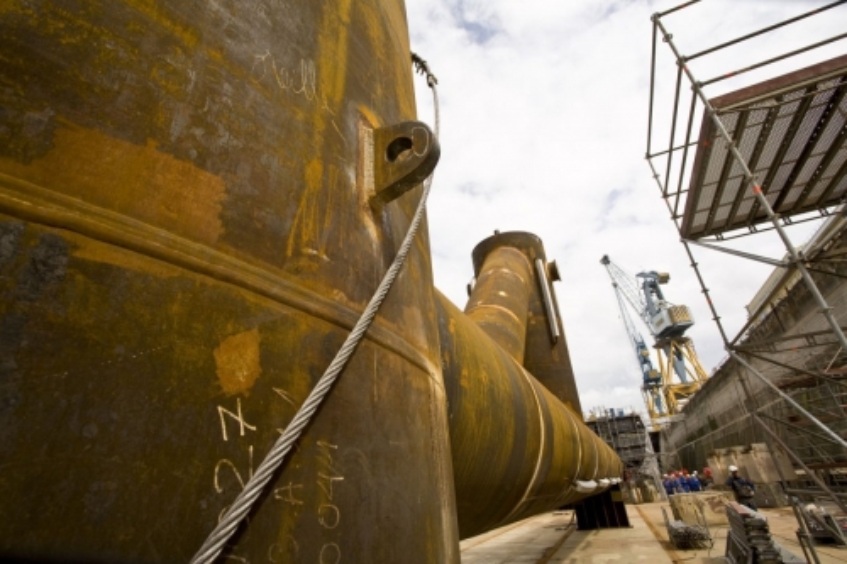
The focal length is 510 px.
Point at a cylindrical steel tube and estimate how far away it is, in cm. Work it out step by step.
Pixel: (509, 432)
Endpoints: (437, 295), (551, 508)
Span in pixels = sqrt((551 - 437)^2 + (508 - 295)^2) = 242 px
Actual span ≈ 190.0 cm
Distance from the camera = focal length * actual span / span in pixels = 510 * 190.0 / 242 = 400.4 cm
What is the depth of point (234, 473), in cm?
144.7
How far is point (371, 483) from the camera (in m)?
1.725
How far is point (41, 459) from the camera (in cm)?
122.0
